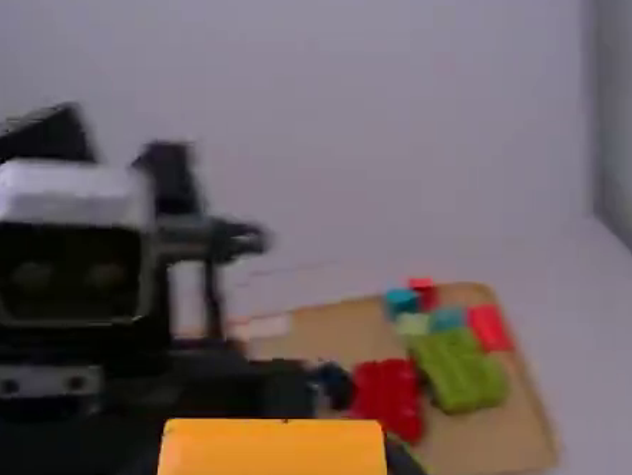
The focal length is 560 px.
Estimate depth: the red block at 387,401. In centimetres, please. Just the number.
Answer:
48.0
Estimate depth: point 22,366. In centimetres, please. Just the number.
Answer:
17.0
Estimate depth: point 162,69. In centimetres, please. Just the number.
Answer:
69.6
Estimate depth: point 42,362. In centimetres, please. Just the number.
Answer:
17.3
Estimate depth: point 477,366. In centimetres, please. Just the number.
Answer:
49.8
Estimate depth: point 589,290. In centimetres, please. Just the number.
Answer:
60.6
